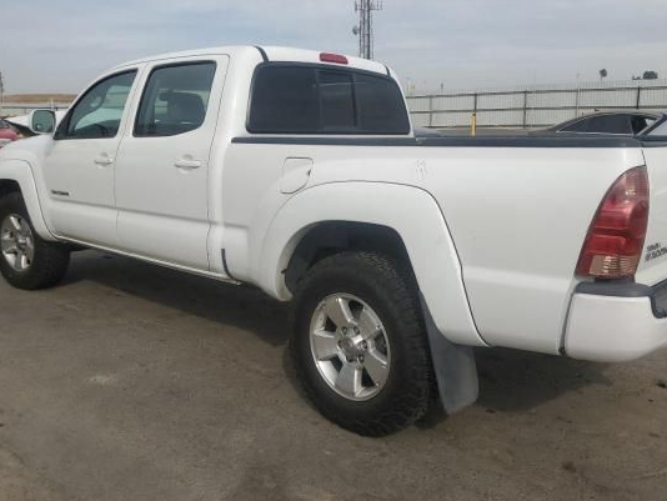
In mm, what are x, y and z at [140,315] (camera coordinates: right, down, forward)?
(-1474, 496, 5167)

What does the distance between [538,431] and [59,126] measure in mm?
4155

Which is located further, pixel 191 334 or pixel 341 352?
pixel 191 334

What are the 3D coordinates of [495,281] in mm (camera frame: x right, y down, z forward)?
(634, 122, 2602)

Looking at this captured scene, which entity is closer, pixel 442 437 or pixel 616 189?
pixel 616 189

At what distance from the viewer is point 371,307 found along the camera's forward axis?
3.03 metres

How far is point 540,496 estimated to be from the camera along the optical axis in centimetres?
272

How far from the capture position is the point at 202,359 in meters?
4.26

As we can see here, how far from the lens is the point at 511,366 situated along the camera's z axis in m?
4.09

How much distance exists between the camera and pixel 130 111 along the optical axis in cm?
453

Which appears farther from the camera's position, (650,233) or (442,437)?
(442,437)

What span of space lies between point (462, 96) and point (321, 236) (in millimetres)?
27399

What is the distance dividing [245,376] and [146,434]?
82 centimetres

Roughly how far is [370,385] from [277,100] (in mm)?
1855

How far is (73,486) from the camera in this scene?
9.25 feet

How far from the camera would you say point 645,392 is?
12.2 ft

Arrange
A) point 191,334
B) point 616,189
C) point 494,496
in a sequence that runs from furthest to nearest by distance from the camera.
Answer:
point 191,334
point 494,496
point 616,189

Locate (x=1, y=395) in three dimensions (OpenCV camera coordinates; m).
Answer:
(-1.81, 0.79, 3.71)

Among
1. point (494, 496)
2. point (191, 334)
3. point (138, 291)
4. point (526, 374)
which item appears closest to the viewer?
point (494, 496)

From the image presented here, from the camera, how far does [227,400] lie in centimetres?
366

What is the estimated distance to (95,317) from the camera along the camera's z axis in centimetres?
510

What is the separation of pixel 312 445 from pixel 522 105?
2660cm

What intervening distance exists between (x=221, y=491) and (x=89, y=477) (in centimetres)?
59
